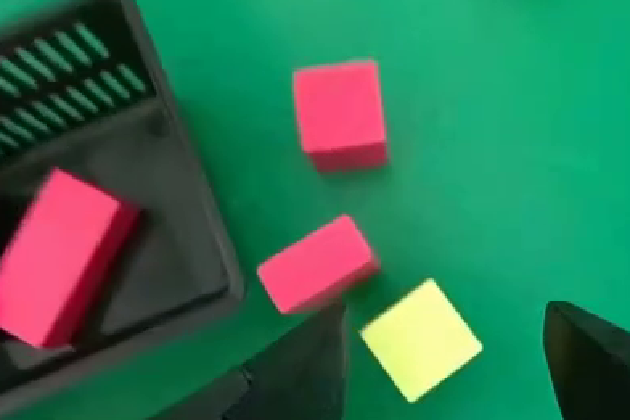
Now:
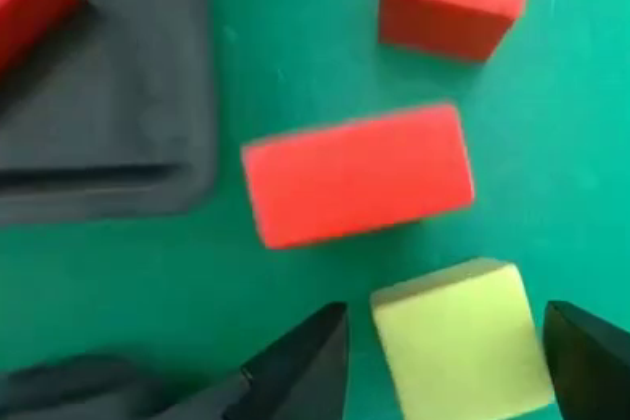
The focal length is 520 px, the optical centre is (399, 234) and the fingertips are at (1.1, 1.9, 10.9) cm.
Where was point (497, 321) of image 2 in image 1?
[433, 313]
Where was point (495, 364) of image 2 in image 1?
[441, 337]
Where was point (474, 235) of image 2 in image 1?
[414, 269]
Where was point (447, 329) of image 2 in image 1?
[406, 328]
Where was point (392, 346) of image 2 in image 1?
[374, 349]
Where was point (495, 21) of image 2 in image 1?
[376, 145]
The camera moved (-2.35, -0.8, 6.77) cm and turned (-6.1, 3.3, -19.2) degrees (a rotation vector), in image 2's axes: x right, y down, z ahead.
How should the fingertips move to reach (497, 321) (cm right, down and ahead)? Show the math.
In image 1: (433, 313)
Lens distortion: small
Without the rotation = (433, 313) rotated by (6.1, -3.3, 19.2) degrees = (385, 260)
Parallax in x = 385 - 497 = -112 px
Pixels from centre = 385 - 399 = -14 px
Depth = (focal length · move right - pixels from centre · move ahead) / parallax = (520 · (-2.35) - (-14) · 6.77) / (-112) = (-1222 - (-94.78)) / (-112) = -1127.22 / (-112) = 10.1 cm
Right of the camera = (x - centre x) · depth / focal length = (497 - 399) · 10.1 / 520 = 1.9 cm
Down from the camera = (y - centre y) · depth / focal length = (321 - 234) · 10.1 / 520 = 1.7 cm
Offset = (right, down, depth) - fingertips = (1.9, 1.7, 10.1) - (1.1, 1.9, 10.9) = (0.8, -0.2, -0.8) cm
Is that point where the fingertips would close? yes
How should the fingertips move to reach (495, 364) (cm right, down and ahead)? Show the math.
In image 1: (441, 337)
Lens distortion: small
Without the rotation = (441, 337) rotated by (6.1, -3.3, 19.2) degrees = (385, 284)
Parallax in x = 385 - 495 = -110 px
Pixels from centre = 385 - 399 = -14 px
Depth = (focal length · move right - pixels from centre · move ahead) / parallax = (520 · (-2.35) - (-14) · 6.77) / (-110) = (-1222 - (-94.78)) / (-110) = -1127.22 / (-110) = 10.2 cm
Right of the camera = (x - centre x) · depth / focal length = (495 - 399) · 10.2 / 520 = 1.9 cm
Down from the camera = (y - centre y) · depth / focal length = (364 - 234) · 10.2 / 520 = 2.5 cm
Offset = (right, down, depth) - fingertips = (1.9, 2.5, 10.2) - (1.1, 1.9, 10.9) = (0.8, 0.6, -0.7) cm
Is that point where the fingertips would close? yes
